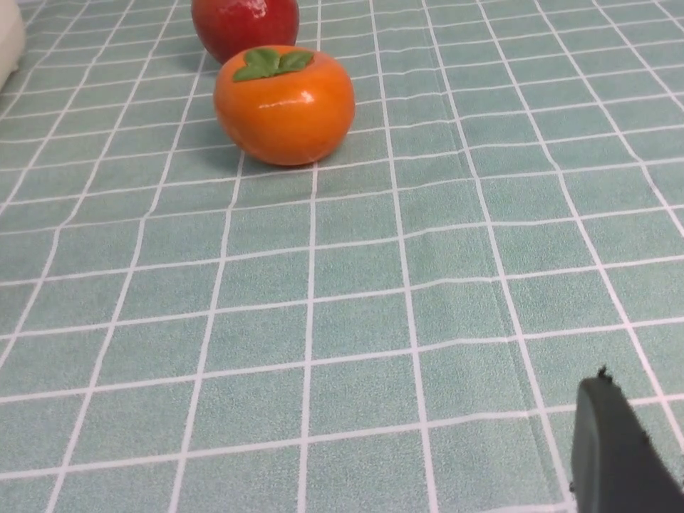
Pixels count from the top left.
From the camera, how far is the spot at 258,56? Approx. 0.399 m
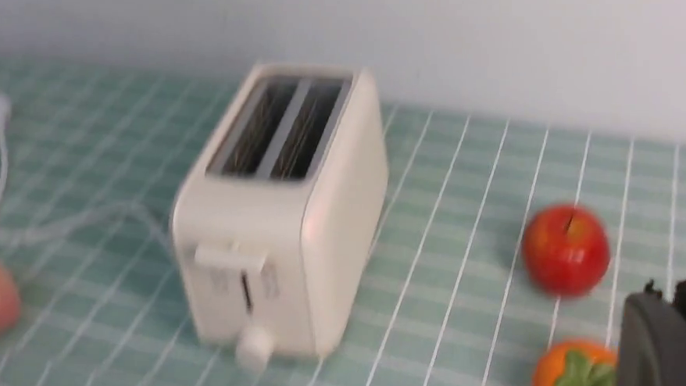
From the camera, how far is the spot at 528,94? Approx. 0.830 m
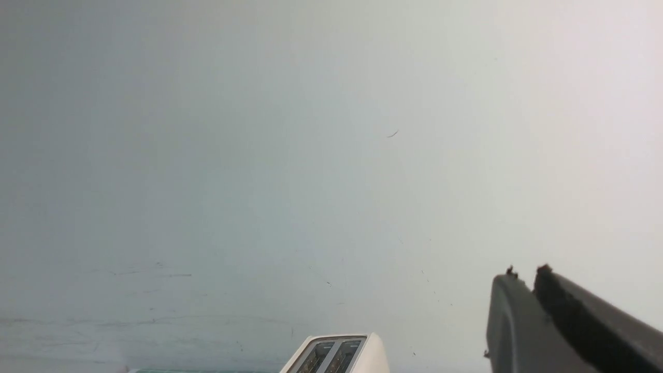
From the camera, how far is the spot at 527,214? Approx. 0.770 m
